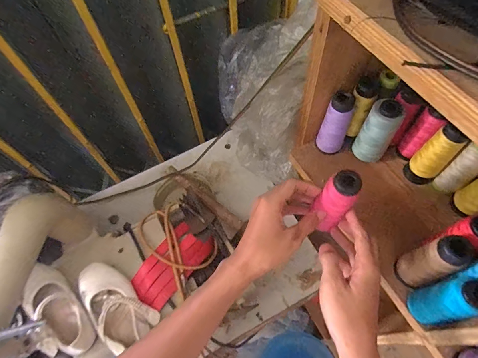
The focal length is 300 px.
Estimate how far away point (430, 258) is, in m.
0.35
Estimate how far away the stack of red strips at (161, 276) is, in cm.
57.4
